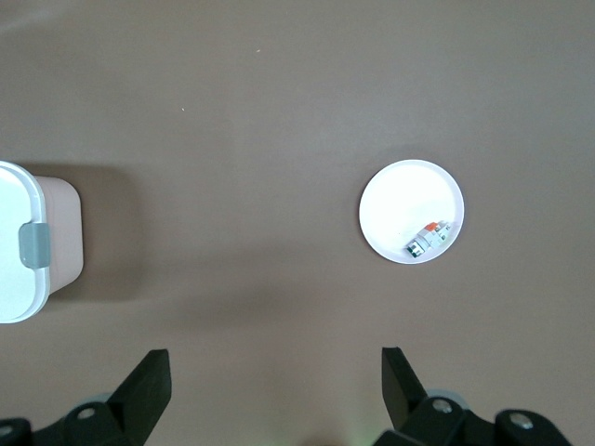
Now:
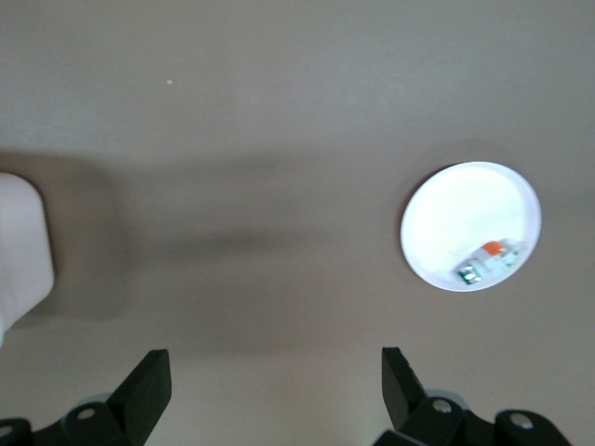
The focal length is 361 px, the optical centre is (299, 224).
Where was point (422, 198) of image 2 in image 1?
[372, 191]
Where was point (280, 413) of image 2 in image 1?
[269, 384]
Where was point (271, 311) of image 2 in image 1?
[260, 289]
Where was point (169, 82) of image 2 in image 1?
[182, 109]
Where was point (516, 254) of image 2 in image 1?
[448, 229]
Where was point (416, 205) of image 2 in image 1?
[368, 197]
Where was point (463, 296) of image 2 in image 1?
[413, 268]
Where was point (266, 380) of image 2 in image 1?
[256, 353]
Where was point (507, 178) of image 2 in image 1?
[433, 171]
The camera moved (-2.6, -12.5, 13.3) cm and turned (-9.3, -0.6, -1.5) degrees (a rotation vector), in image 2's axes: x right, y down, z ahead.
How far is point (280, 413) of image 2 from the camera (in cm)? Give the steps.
Match in image 1: (269, 384)
Lens distortion: small
Without the rotation = (269, 384) rotated by (9.3, 0.6, 1.5) degrees = (271, 317)
Parallax in y = 317 − 413 = -96 px
Pixels from centre = 317 − 224 = 93 px
Depth = (focal length × move down − pixels from centre × move ahead) / parallax = (361 × (-12.5) − 93 × 13.3) / (-96) = (-4512.5 − 1236.9) / (-96) = -5749.4 / (-96) = 59.9 cm
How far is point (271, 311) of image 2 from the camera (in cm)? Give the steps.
Match in image 1: (260, 289)
Lens distortion: small
Without the rotation = (260, 289) rotated by (9.3, 0.6, 1.5) degrees = (264, 229)
Parallax in y = 229 − 311 = -82 px
Pixels from centre = 229 − 224 = 5 px
Depth = (focal length × move down − pixels from centre × move ahead) / parallax = (361 × (-12.5) − 5 × 13.3) / (-82) = (-4512.5 − 66.5) / (-82) = -4579 / (-82) = 55.8 cm
